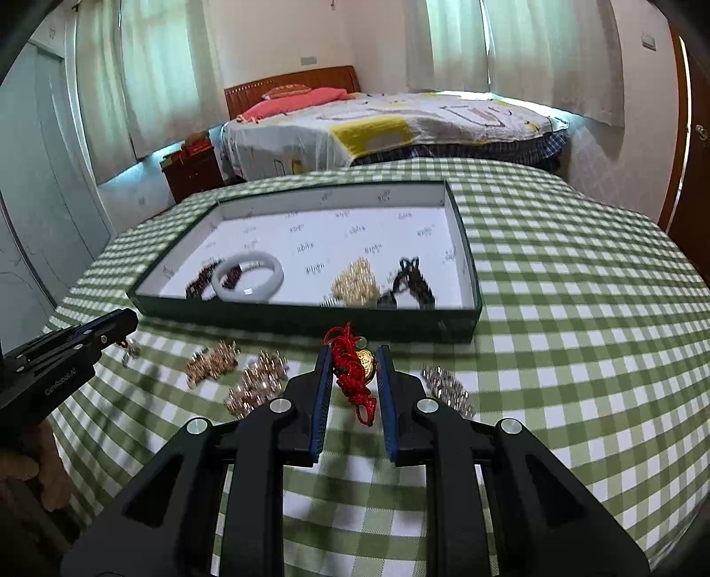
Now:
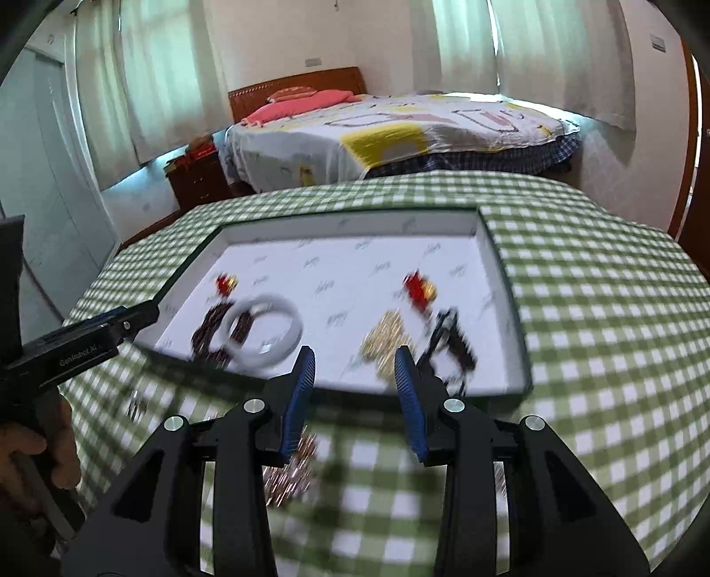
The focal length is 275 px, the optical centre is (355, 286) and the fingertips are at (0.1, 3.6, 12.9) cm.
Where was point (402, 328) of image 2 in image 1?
[369, 270]
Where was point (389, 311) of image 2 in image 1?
[359, 258]
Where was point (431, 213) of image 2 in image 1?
[404, 186]
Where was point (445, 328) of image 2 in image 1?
[407, 271]
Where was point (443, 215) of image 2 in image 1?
[414, 188]
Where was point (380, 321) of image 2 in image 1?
[350, 265]
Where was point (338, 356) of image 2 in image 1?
[313, 295]
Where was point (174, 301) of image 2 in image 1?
[172, 264]
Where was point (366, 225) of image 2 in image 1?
[346, 198]
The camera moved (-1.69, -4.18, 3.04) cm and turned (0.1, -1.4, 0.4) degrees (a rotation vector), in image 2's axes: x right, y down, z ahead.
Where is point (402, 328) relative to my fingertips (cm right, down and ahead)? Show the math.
Same point in image 1: (369, 270)
Lens distortion: small
With the camera's turn undone = (369, 270) rotated by (-0.1, 1.4, -0.4) degrees = (376, 270)
Parallax in y = 270 - 328 = -58 px
Pixels from centre = 270 - 286 = -16 px
Depth = (focal length × move down - pixels from centre × move ahead) / parallax = (275 × (-4.18) - (-16) × 3.04) / (-58) = (-1149.5 - (-48.64)) / (-58) = -1100.86 / (-58) = 19.0 cm
Right of the camera = (x - centre x) × depth / focal length = (402 - 355) × 19.0 / 275 = 3.2 cm
Down from the camera = (y - centre y) × depth / focal length = (328 - 286) × 19.0 / 275 = 2.9 cm
From the fingertips = (right, down, depth) - fingertips = (3.2, 2.9, 19.0) - (0.1, 3.6, 12.9) = (3.1, -0.7, 6.1) cm
Between the fingers? no
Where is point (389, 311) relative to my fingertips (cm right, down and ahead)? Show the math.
Same point in image 1: (359, 258)
Lens distortion: small
With the camera's turn undone = (359, 258) rotated by (-0.1, 1.4, -0.4) degrees = (366, 258)
Parallax in y = 258 - 311 = -53 px
Pixels from centre = 258 - 286 = -28 px
Depth = (focal length × move down - pixels from centre × move ahead) / parallax = (275 × (-4.18) - (-28) × 3.04) / (-53) = (-1149.5 - (-85.12)) / (-53) = -1064.38 / (-53) = 20.1 cm
Right of the camera = (x - centre x) × depth / focal length = (389 - 355) × 20.1 / 275 = 2.5 cm
Down from the camera = (y - centre y) × depth / focal length = (311 - 286) × 20.1 / 275 = 1.8 cm
From the fingertips = (right, down, depth) - fingertips = (2.5, 1.8, 20.1) - (0.1, 3.6, 12.9) = (2.4, -1.8, 7.2) cm
Between the fingers? no
